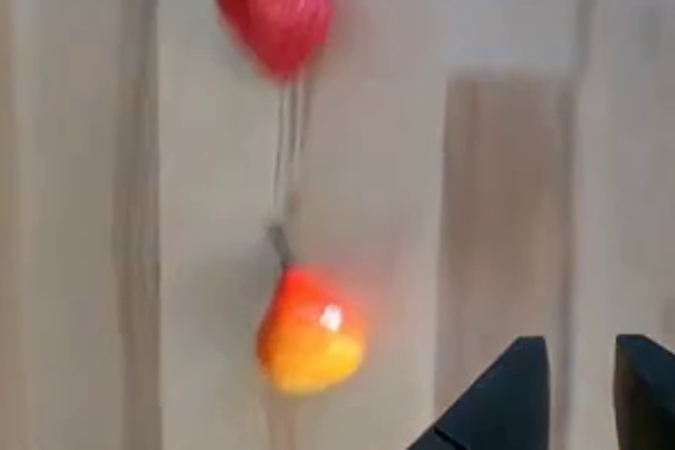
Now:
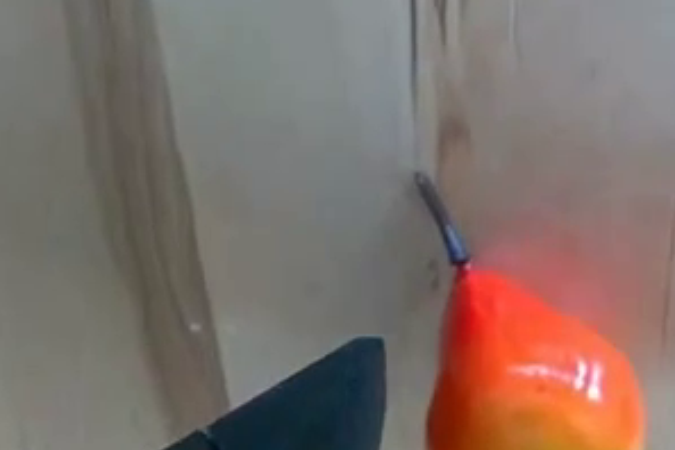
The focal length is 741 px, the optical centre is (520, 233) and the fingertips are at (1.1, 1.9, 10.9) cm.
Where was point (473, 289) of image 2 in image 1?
[290, 275]
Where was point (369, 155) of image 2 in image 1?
[252, 212]
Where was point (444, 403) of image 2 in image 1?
[266, 320]
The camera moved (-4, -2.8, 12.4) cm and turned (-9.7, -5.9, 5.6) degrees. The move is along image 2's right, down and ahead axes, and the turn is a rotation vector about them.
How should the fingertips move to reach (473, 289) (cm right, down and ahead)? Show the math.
Match in image 1: (290, 275)
Lens distortion: small
With the camera's turn undone = (290, 275) rotated by (9.7, 5.9, -5.6) degrees = (370, 168)
Disparity in y = 168 − 289 = -121 px
Pixels from centre = 168 − 233 = -65 px
Depth = (focal length × move down − pixels from centre × move ahead) ÷ disparity = (741 × (-2.8) − (-65) × 12.4) ÷ (-121) = (-2074.8 − (-806)) ÷ (-121) = -1268.8 ÷ (-121) = 10.5 cm
Right of the camera = (x − centre x) × depth ÷ focal length = (473 − 520) × 10.5 ÷ 741 = -0.7 cm
Down from the camera = (y − centre y) × depth ÷ focal length = (289 − 233) × 10.5 ÷ 741 = 0.8 cm
Offset = (right, down, depth) − fingertips = (-0.7, 0.8, 10.5) − (1.1, 1.9, 10.9) = (-1.8, -1.1, -0.4) cm
Between the fingers? maybe
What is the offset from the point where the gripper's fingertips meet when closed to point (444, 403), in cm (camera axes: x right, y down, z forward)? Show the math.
Match in image 1: (266, 320)
Lens distortion: small
With the camera's turn undone = (266, 320) rotated by (9.7, 5.9, -5.6) degrees = (354, 213)
Disparity in y = 213 − 403 = -190 px
Pixels from centre = 213 − 233 = -20 px
Depth = (focal length × move down − pixels from centre × move ahead) ÷ disparity = (741 × (-2.8) − (-20) × 12.4) ÷ (-190) = (-2074.8 − (-248)) ÷ (-190) = -1826.8 ÷ (-190) = 9.6 cm
Right of the camera = (x − centre x) × depth ÷ focal length = (444 − 520) × 9.6 ÷ 741 = -1.0 cm
Down from the camera = (y − centre y) × depth ÷ focal length = (403 − 233) × 9.6 ÷ 741 = 2.2 cm
Offset = (right, down, depth) − fingertips = (-1.0, 2.2, 9.6) − (1.1, 1.9, 10.9) = (-2.1, 0.3, -1.3) cm
Between the fingers? maybe
